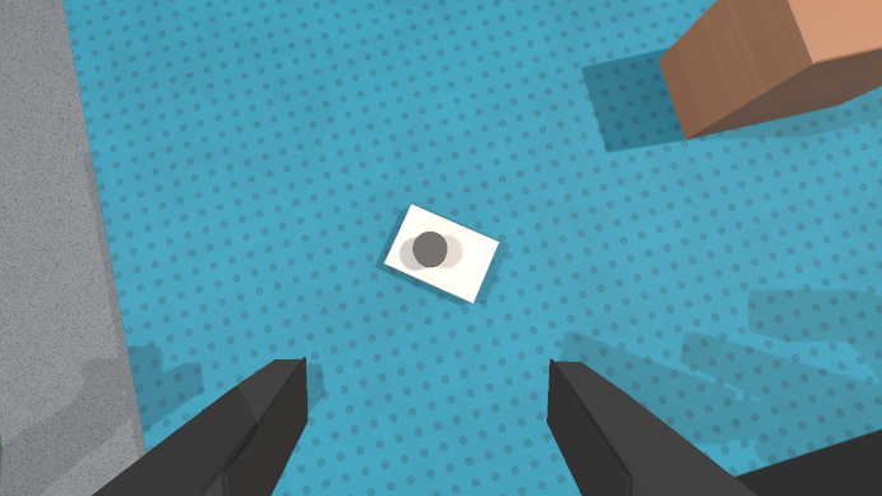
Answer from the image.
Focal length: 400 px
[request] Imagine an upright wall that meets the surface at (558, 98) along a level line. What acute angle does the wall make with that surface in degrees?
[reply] 90
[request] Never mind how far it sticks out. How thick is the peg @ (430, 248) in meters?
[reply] 0.021
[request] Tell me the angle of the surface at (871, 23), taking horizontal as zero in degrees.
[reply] 0
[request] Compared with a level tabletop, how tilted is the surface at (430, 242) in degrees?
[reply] 0
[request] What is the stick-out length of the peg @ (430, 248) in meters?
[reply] 0.014
